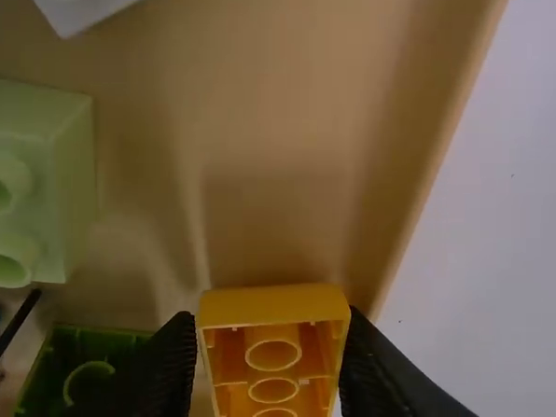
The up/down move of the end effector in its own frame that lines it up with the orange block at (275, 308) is 19 millimetres up.
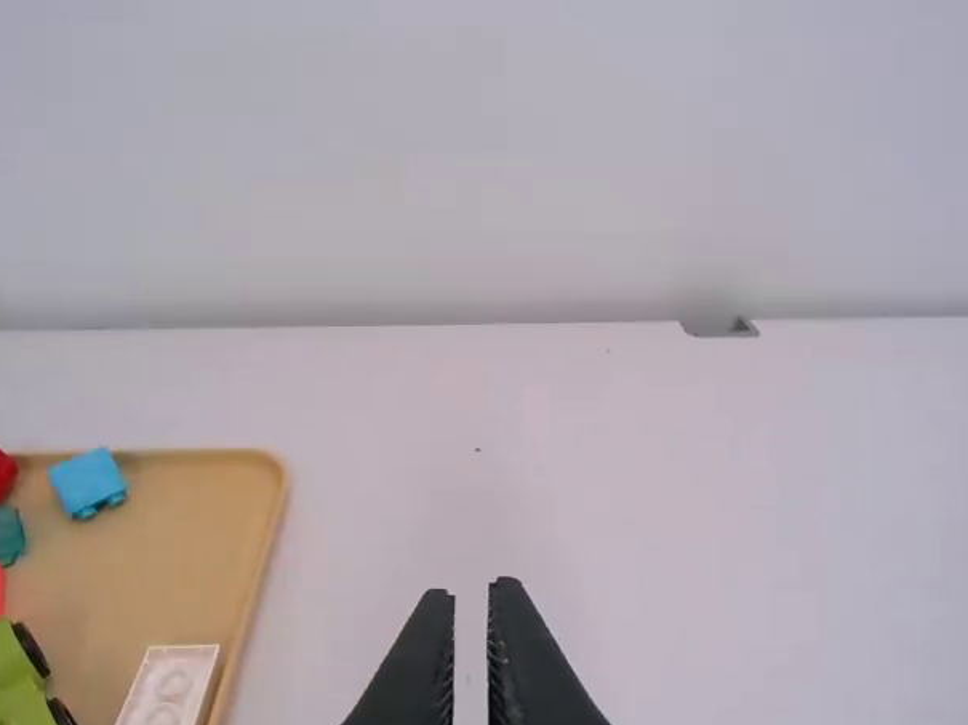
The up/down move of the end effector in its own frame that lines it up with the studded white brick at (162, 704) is 157 millimetres down.
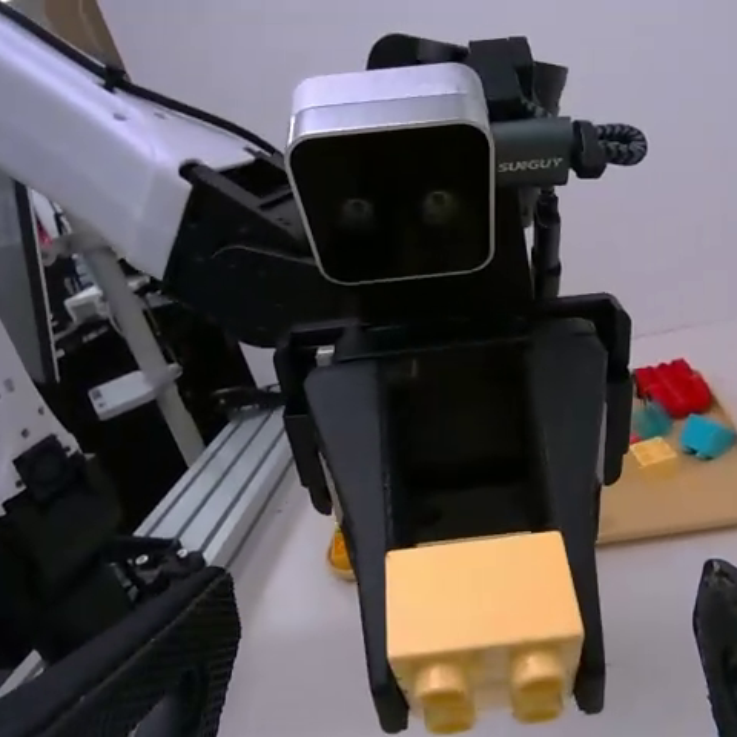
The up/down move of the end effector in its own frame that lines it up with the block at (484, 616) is 4 millimetres down.
